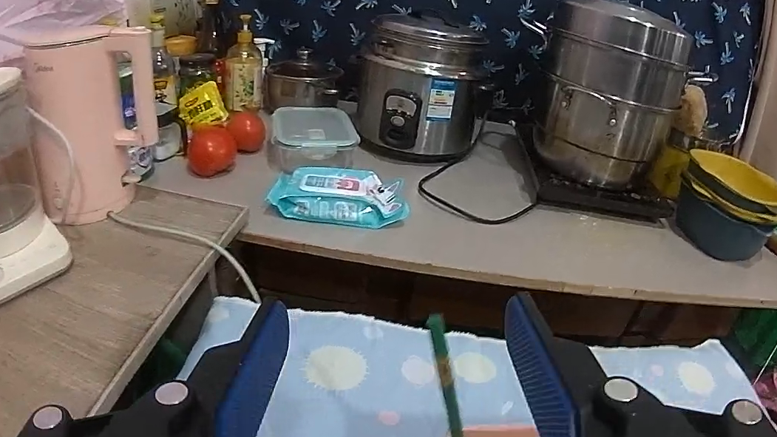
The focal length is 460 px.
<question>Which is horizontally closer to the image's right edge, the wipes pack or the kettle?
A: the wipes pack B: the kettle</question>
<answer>A</answer>
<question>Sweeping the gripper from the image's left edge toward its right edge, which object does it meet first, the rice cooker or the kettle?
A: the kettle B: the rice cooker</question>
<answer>A</answer>
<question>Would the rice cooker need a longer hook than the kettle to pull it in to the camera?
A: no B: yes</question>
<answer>B</answer>
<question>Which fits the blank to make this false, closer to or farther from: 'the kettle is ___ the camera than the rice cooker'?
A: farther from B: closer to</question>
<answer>A</answer>
